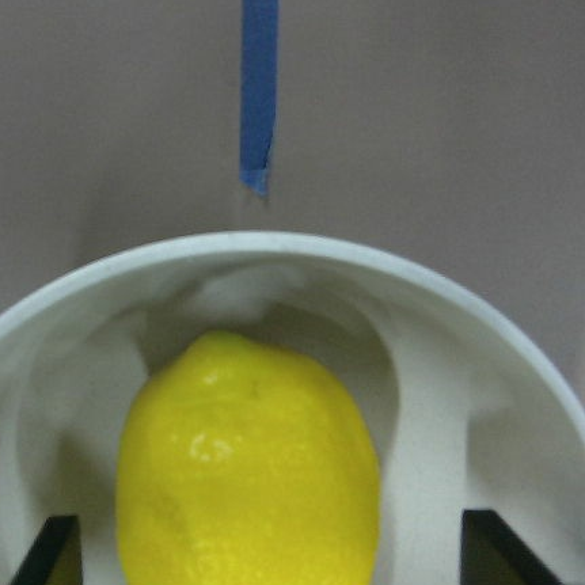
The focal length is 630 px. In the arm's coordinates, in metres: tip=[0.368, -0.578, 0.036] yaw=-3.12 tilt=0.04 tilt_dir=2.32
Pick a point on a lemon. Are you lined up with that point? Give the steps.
Lemon: pixel (249, 489)
Going straight down, the gripper lands at: (266, 528)
Offset right in the picture ≈ -0.006 m
Offset up in the picture ≈ 0.018 m
Picture right, in the arm's axes = (cos(yaw), sin(yaw)) = (cos(-3.12), sin(-3.12)) = (-1.000, -0.022)
Picture up, in the arm's axes = (-sin(yaw), cos(yaw)) = (0.022, -1.000)
Move = offset right × picture right + offset up × picture up = -0.006 × (-1.000, -0.022) + 0.018 × (0.022, -1.000) = (0.006, -0.018) m
Goal = tip + move = (0.368, -0.578) + (0.006, -0.018) = (0.374, -0.596) m
Length of the move = √(0.006² + (-0.018)²) = 0.019 m
Lined up (within 0.02 m)? 0.019 < 0.02, so yes
